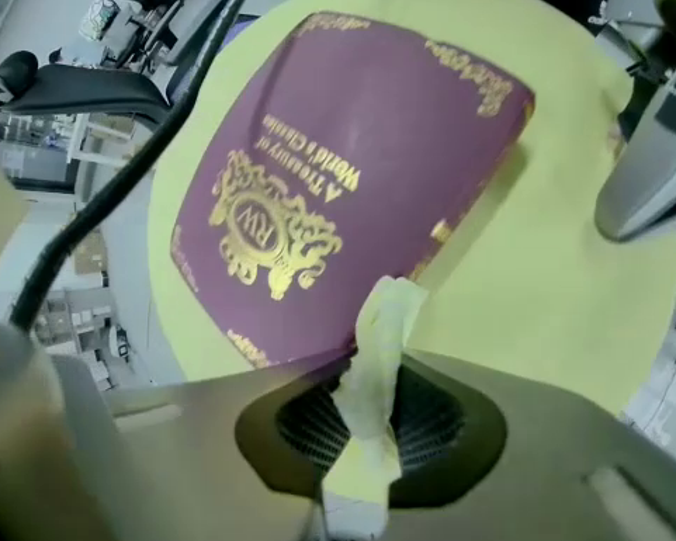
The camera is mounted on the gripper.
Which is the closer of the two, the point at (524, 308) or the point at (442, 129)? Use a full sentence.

Of the point at (524, 308) and the point at (442, 129), the lower depth value goes to the point at (442, 129).

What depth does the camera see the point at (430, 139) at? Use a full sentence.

From where the picture was taken, the point at (430, 139) is about 3.3 inches away.

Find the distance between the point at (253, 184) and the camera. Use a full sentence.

The z-distance from the camera to the point at (253, 184) is 5.3 inches.

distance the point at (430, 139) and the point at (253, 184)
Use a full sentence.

The estimated distance from the point at (253, 184) to the point at (430, 139) is 4.5 inches.

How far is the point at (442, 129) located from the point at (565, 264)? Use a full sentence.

Taking depth into account, the point at (442, 129) and the point at (565, 264) are 4.9 inches apart.

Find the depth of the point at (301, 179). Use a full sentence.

The distance from the camera to the point at (301, 179) is 4.6 inches.

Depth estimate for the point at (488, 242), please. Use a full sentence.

The distance from the camera to the point at (488, 242) comes out to 4.5 inches.

